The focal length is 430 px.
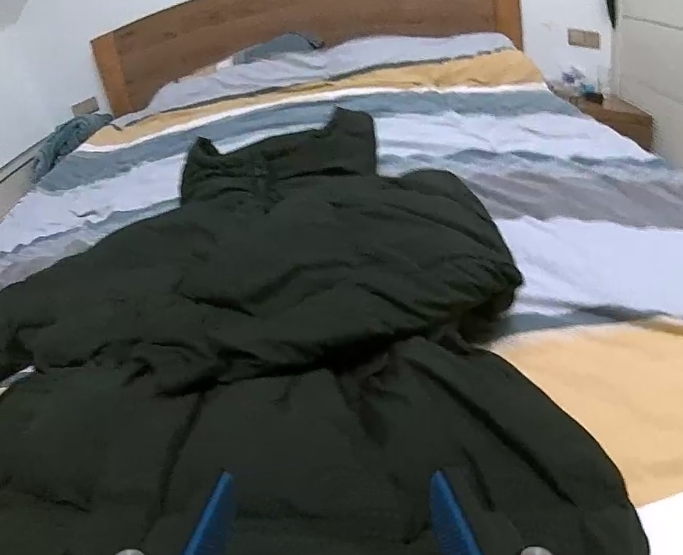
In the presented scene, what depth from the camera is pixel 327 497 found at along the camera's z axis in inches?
7.33

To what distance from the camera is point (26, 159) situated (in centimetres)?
160.2

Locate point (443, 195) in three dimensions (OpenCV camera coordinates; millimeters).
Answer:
(98, -82, 407)

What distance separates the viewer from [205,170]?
0.61 metres

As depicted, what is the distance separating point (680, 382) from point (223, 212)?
52.7cm

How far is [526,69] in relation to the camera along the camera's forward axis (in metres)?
1.19

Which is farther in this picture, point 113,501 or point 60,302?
point 60,302

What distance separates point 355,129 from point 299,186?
13.3 cm

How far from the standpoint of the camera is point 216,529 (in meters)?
0.08

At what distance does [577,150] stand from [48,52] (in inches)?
86.93

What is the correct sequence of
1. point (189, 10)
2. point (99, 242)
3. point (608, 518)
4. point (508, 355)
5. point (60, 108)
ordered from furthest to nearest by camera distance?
point (60, 108), point (189, 10), point (99, 242), point (508, 355), point (608, 518)

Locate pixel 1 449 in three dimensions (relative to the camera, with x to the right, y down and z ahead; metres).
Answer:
(-0.264, 0.117, 0.235)

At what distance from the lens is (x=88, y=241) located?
665mm

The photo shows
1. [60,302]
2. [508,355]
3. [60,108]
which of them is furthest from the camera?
[60,108]

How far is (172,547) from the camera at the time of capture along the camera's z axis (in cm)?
7.0

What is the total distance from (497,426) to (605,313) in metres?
0.21

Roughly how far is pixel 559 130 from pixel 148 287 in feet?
2.69

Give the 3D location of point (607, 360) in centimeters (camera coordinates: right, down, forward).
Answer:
(22.0, 5.9, 30.2)

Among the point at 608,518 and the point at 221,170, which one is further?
the point at 221,170

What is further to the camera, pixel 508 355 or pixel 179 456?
pixel 508 355

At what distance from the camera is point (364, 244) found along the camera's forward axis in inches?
12.68

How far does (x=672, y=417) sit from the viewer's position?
0.806ft

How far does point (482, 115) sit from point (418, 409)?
85.6 centimetres
